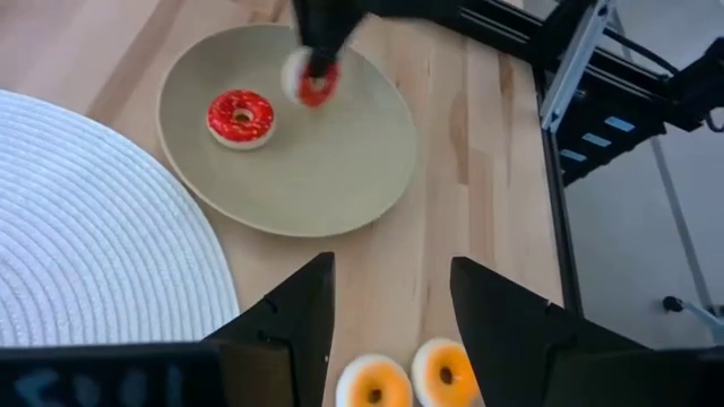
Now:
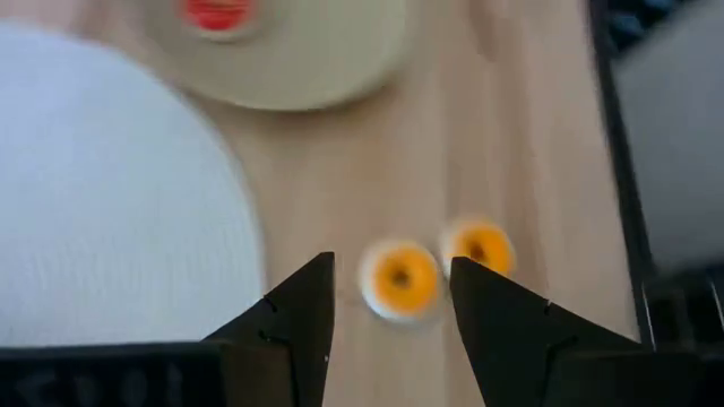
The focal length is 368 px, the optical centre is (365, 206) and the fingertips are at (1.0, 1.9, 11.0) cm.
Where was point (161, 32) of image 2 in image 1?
[177, 131]
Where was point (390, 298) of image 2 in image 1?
out of view
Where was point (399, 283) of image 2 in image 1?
[374, 400]
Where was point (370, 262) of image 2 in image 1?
[347, 379]
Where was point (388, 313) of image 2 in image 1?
out of view
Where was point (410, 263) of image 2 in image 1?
[385, 381]
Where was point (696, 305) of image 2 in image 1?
out of view
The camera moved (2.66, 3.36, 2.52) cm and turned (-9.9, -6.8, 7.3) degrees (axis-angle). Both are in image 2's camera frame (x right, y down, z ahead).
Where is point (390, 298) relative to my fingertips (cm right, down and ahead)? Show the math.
Same point in image 1: out of view, so can't triangulate
Estimated depth ≈ 21.4 cm
Right of the camera = (x - centre x) · depth / focal length = (390 - 365) · 21.4 / 368 = 1.5 cm
Down from the camera = (y - centre y) · depth / focal length = (298 - 206) · 21.4 / 368 = 5.3 cm
Offset = (right, down, depth) - fingertips = (1.5, 5.3, 21.4) - (1.0, 1.9, 11.0) = (0.5, 3.4, 10.4) cm
Would the fingertips close on that exact spot? no
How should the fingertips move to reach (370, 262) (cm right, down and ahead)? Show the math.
Same point in image 1: (347, 379)
Lens distortion: small
Corrected for the turn = (347, 379) rotated by (9.9, 6.8, -7.3) degrees = (407, 305)
Disparity in y = 305 - 262 = 43 px
Pixels from centre = 305 - 206 = 99 px
Depth = (focal length · move down - pixels from centre · move ahead) / disparity = (368 · 3.36 - 99 · 2.52) / 43 = (1236.48 - 249.48) / 43 = 987 / 43 = 23.0 cm
Right of the camera = (x - centre x) · depth / focal length = (370 - 365) · 23.0 / 368 = 0.3 cm
Down from the camera = (y - centre y) · depth / focal length = (262 - 206) · 23.0 / 368 = 3.5 cm
Offset = (right, down, depth) - fingertips = (0.3, 3.5, 23.0) - (1.0, 1.9, 11.0) = (-0.7, 1.6, 12.0) cm
Would the fingertips close on that exact spot? no
